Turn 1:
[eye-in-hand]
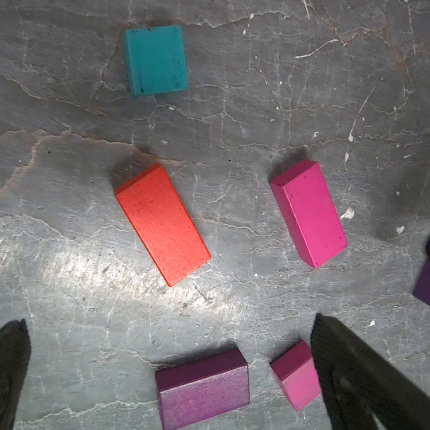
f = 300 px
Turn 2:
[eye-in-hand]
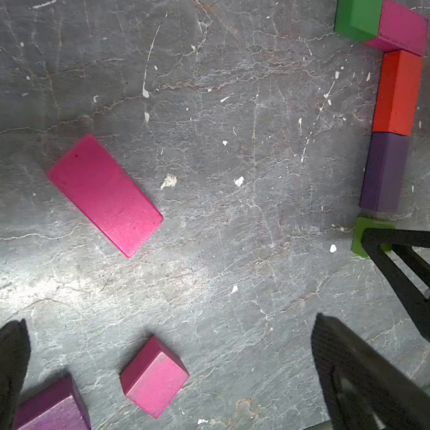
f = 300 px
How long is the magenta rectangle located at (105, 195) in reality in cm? Measured end to end, the magenta rectangle located at (105, 195) is approximately 6.0 cm.
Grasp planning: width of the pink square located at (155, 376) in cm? Edge to edge, the pink square located at (155, 376) spans 3.4 cm.
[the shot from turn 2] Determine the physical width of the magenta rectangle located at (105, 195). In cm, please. For the magenta rectangle located at (105, 195), the width is 2.8 cm.
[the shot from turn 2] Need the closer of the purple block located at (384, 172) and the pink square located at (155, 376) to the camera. Checking the purple block located at (384, 172) against the pink square located at (155, 376), the one with less depth is the pink square.
